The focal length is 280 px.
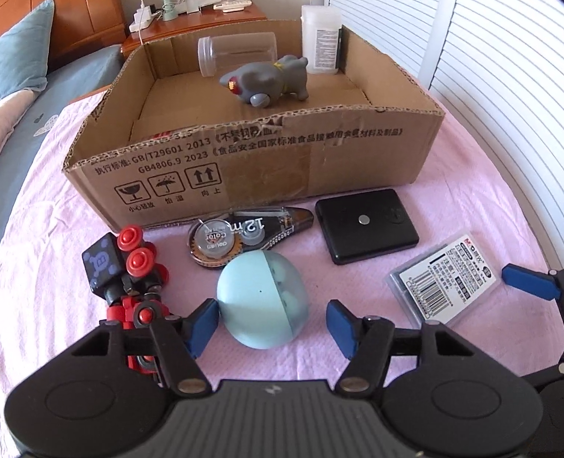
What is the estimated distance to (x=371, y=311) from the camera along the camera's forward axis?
0.534ft

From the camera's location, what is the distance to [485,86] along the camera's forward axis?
362mm

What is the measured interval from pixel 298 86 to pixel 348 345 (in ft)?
0.73

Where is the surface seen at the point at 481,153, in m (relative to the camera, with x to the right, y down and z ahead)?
(0.227, -0.088, 0.245)

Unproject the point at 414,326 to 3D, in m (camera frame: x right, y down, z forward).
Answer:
(0.086, 0.062, 0.156)

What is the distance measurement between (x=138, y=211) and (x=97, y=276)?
54 mm

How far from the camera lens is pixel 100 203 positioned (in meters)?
0.16

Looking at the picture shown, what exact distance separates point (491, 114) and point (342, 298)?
489 mm

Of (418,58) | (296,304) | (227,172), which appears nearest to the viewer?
(296,304)

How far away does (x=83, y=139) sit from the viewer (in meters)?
0.15

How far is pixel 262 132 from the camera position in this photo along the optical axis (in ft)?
0.47

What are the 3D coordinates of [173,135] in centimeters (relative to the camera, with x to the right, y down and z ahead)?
(-5.8, -5.0, 13.3)

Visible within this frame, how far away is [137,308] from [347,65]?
323 mm

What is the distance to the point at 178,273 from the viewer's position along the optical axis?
0.578 ft

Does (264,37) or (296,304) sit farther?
(264,37)

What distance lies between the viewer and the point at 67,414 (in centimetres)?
3.4

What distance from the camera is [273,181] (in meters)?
0.18

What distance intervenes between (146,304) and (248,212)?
9.2cm

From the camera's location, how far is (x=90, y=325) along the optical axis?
153 millimetres

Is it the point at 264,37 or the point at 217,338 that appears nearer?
the point at 217,338

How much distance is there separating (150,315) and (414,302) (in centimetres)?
15.7

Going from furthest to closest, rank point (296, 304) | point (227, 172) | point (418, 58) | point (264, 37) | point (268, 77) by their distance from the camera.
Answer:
point (418, 58), point (264, 37), point (268, 77), point (227, 172), point (296, 304)
